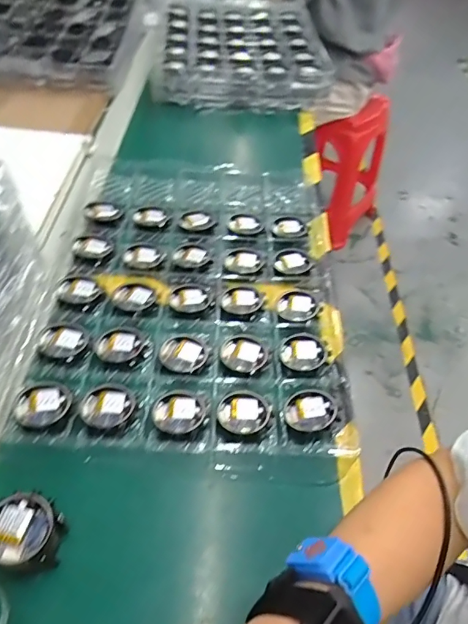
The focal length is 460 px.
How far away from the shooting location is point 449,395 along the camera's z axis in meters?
1.345

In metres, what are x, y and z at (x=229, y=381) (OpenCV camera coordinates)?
(-0.004, 0.065, 0.413)

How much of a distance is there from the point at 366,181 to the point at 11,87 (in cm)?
145.9

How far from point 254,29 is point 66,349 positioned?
2.750 feet

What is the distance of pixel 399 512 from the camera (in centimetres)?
29.4

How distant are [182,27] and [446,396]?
114.7cm

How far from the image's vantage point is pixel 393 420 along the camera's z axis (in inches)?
49.75

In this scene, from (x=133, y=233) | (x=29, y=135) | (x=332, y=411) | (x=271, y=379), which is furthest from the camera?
(x=29, y=135)

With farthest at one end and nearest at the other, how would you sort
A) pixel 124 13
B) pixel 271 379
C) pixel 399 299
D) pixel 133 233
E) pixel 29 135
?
pixel 399 299 → pixel 124 13 → pixel 29 135 → pixel 133 233 → pixel 271 379

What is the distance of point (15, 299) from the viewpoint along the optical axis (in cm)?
41.2

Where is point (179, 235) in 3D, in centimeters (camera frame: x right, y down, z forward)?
(-6.5, -9.0, 56.2)

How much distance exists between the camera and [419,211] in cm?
202.6

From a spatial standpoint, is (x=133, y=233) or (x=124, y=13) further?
(x=124, y=13)

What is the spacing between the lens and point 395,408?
1281mm

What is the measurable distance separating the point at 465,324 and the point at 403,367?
0.997 feet

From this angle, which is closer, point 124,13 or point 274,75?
point 274,75

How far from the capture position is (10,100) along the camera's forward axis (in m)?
0.818

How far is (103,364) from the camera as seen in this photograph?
0.421 metres

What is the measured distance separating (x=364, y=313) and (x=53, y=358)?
136.8 centimetres

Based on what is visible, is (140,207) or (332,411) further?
(140,207)

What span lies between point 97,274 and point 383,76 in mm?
1432

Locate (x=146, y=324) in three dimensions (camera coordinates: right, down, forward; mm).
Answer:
(-88, 13, 460)

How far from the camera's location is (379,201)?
1987 millimetres
